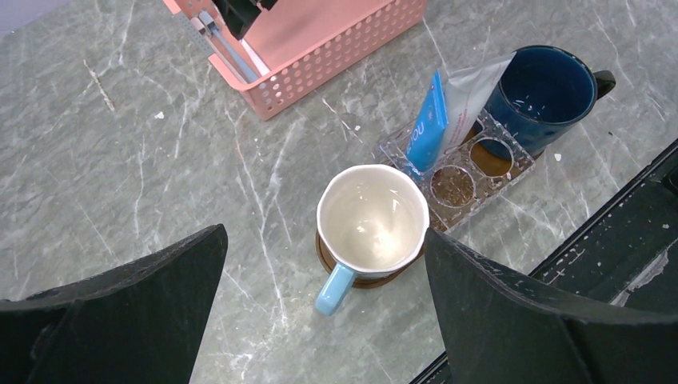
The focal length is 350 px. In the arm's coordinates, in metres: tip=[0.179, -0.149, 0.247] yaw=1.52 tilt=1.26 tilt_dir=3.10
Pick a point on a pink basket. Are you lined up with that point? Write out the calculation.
Pink basket: at (335, 39)
Where the gripper would land if it went straight down: (332, 272)
Gap right in the picture ≈ -0.003 m
Gap up in the picture ≈ 0.267 m
Picture right, in the arm's axes = (cos(yaw), sin(yaw)) = (cos(1.52), sin(1.52)) = (0.051, 0.999)
Picture up, in the arm's axes = (-sin(yaw), cos(yaw)) = (-0.999, 0.051)
Move = gap right × picture right + gap up × picture up = -0.003 × (0.051, 0.999) + 0.267 × (-0.999, 0.051) = (-0.267, 0.011) m
Target = tip + move = (0.179, -0.149) + (-0.267, 0.011) = (-0.088, -0.138) m
Distance to move = √((-0.267)² + 0.011²) = 0.267 m
Lined up (within 0.02 m)? 0.267 ≥ 0.02, so no
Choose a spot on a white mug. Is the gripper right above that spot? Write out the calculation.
White mug: at (372, 207)
Where the gripper would land if it went straight down: (332, 272)
Gap right in the picture ≈ 0.035 m
Gap up in the picture ≈ 0.064 m
Picture right, in the arm's axes = (cos(yaw), sin(yaw)) = (cos(1.52), sin(1.52)) = (0.051, 0.999)
Picture up, in the arm's axes = (-sin(yaw), cos(yaw)) = (-0.999, 0.051)
Move = gap right × picture right + gap up × picture up = 0.035 × (0.051, 0.999) + 0.064 × (-0.999, 0.051) = (-0.062, 0.038) m
Target = tip + move = (0.179, -0.149) + (-0.062, 0.038) = (0.117, -0.111) m
Distance to move = √((-0.062)² + 0.038²) = 0.073 m
Lined up (within 0.02 m)? 0.073 ≥ 0.02, so no
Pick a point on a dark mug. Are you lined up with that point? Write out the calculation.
Dark mug: at (547, 92)
Where the gripper would land if it went straight down: (332, 272)
Gap right in the picture ≈ 0.222 m
Gap up in the picture ≈ 0.196 m
Picture right, in the arm's axes = (cos(yaw), sin(yaw)) = (cos(1.52), sin(1.52)) = (0.051, 0.999)
Picture up, in the arm's axes = (-sin(yaw), cos(yaw)) = (-0.999, 0.051)
Move = gap right × picture right + gap up × picture up = 0.222 × (0.051, 0.999) + 0.196 × (-0.999, 0.051) = (-0.184, 0.232) m
Target = tip + move = (0.179, -0.149) + (-0.184, 0.232) = (-0.005, 0.083) m
Distance to move = √((-0.184)² + 0.232²) = 0.296 m
Lined up (within 0.02 m)? 0.296 ≥ 0.02, so no
